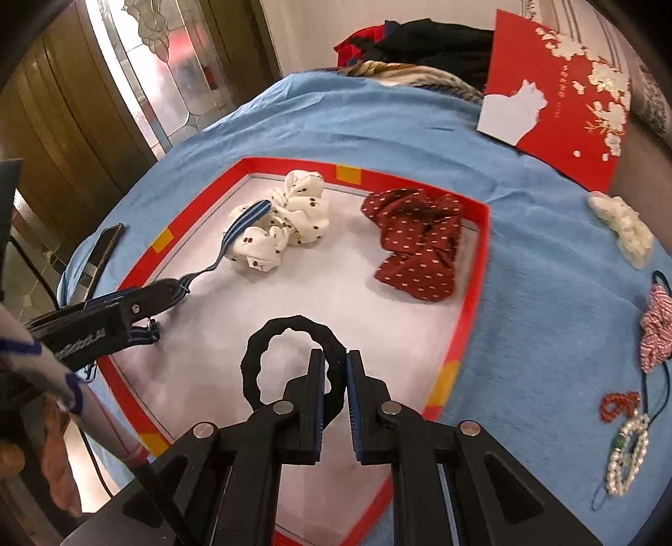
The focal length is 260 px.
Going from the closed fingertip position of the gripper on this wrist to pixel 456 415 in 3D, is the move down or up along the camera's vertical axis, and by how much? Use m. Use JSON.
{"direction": "down", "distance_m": 0.039}

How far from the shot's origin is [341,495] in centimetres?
11.0

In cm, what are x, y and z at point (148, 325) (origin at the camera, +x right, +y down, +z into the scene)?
(-14.7, 2.9, 17.0)

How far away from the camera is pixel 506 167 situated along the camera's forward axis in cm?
23.8

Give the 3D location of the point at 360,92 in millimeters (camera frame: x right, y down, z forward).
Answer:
(52, -352, 361)

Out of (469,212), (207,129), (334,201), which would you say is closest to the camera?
(469,212)

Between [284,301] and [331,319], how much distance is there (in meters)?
0.036

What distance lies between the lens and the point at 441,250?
0.494 ft

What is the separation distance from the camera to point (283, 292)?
18.0 cm

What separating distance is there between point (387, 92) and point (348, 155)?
218 millimetres

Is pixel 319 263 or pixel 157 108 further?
pixel 157 108

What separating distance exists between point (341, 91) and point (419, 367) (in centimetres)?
47.2

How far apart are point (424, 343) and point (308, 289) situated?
85 millimetres

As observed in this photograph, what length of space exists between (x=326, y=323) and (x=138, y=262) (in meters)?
0.188

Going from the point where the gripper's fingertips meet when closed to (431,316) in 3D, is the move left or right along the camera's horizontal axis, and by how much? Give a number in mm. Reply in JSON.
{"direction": "right", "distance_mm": 63}

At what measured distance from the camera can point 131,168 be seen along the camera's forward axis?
0.544 m

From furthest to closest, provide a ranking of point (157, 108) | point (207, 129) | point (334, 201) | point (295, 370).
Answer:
point (157, 108) > point (207, 129) > point (334, 201) > point (295, 370)

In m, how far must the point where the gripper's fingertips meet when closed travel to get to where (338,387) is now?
0.019

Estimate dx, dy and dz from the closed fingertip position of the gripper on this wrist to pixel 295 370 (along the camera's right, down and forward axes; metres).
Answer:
(-0.023, 0.012, 0.022)

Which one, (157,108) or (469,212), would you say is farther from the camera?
(157,108)

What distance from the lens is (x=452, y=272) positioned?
14.3 cm

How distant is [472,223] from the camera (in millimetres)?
181

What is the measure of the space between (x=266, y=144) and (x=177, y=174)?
5.91 inches

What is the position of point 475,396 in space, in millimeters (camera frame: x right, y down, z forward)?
(89, 66, 132)

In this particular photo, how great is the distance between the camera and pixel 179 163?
35.1 cm

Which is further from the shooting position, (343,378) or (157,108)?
(157,108)

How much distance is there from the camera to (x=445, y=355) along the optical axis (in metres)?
0.142
